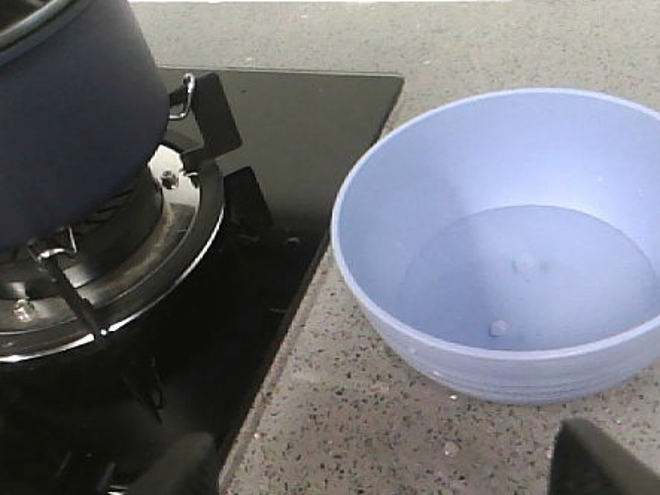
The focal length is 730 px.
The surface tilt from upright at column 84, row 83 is 5°.
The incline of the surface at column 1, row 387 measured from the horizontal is 1°.
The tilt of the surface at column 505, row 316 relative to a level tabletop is 4°.
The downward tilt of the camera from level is 43°.
